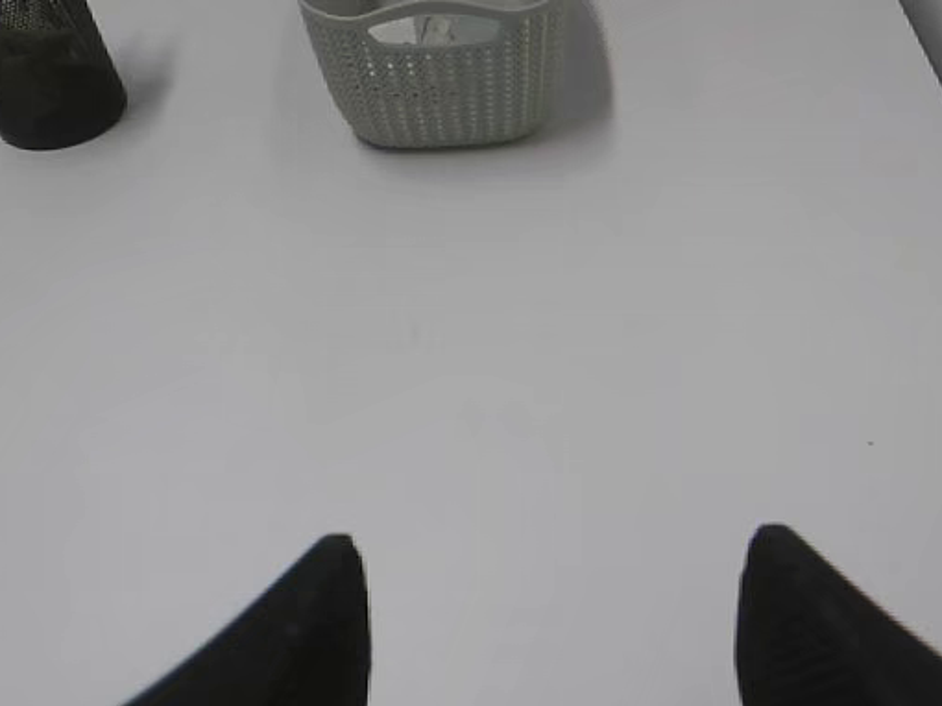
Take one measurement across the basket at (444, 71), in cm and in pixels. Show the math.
Physical span ≈ 13.1 cm
Opposite edges: (322, 74), (560, 74)
Span in pixels = 560 − 322 = 238 px
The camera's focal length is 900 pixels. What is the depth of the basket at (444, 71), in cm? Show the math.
Distance = focal length × physical span / span in pixels = 900 × 13.1 / 238 = 49.5 cm
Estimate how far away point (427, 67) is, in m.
0.48
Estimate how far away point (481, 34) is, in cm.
48.0
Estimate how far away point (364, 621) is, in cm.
11.7
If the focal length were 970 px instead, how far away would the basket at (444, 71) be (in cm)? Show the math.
Distance = focal length × physical span / span in pixels = 970 × 13.1 / 238 = 53.4 cm
